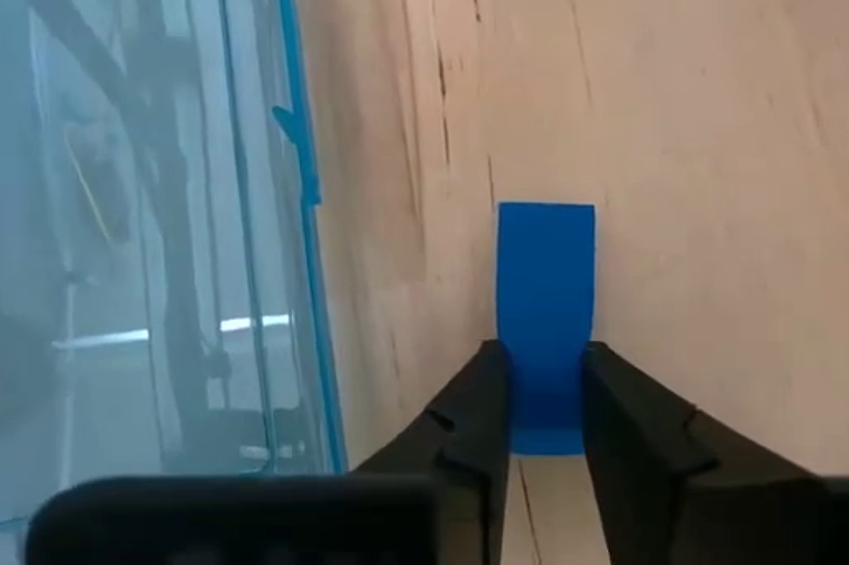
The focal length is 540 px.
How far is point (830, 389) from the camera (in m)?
0.093
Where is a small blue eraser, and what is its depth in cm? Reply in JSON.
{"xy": [544, 244], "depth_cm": 9.4}
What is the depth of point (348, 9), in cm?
10.0
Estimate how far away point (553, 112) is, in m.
0.100
